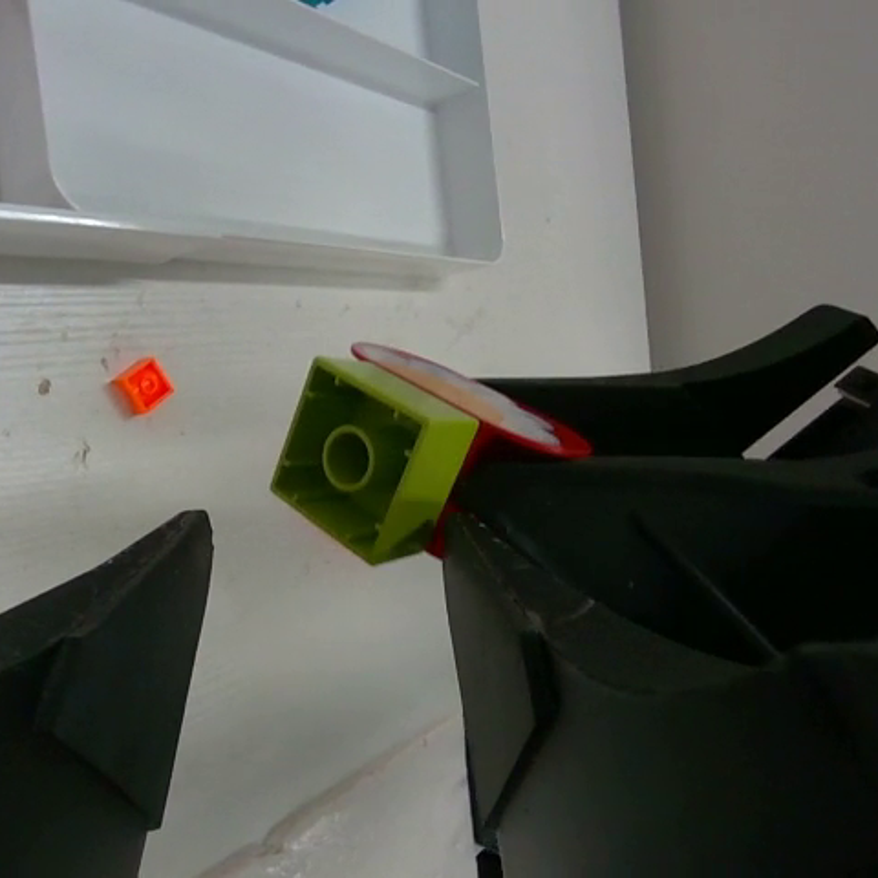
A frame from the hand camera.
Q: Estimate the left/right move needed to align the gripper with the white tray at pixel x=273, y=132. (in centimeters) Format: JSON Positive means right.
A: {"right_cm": -3.5}
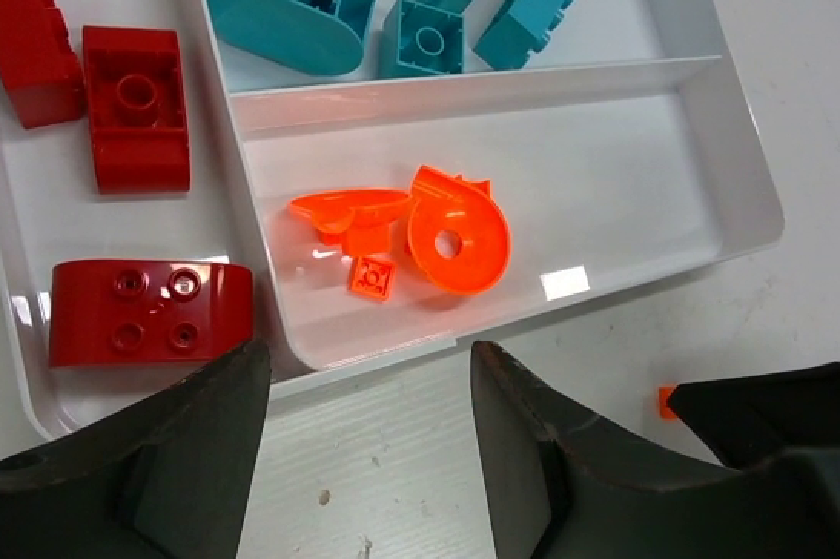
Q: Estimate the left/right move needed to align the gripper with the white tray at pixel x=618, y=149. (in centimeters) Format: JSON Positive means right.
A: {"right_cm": 12.1}
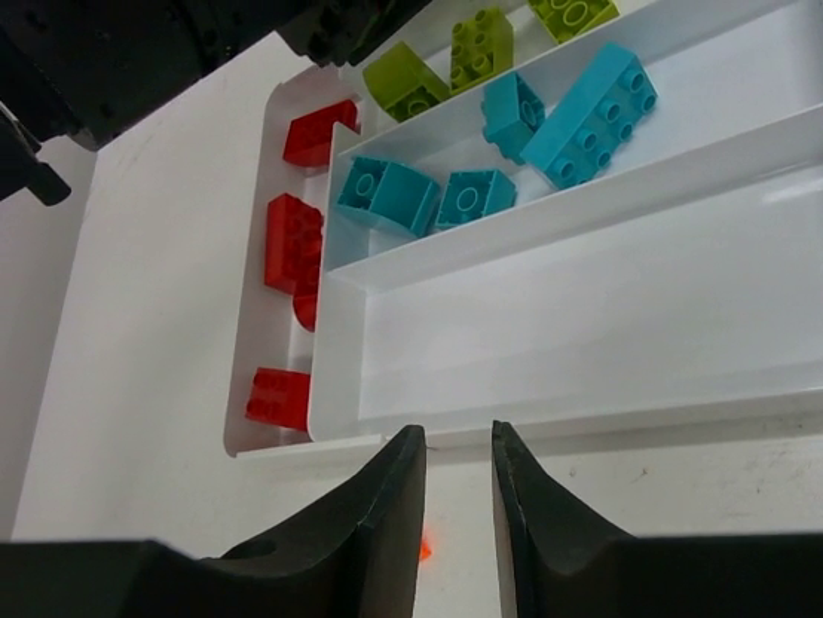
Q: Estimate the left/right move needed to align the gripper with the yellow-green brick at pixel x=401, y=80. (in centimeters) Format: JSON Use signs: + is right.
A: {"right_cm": -3.7}
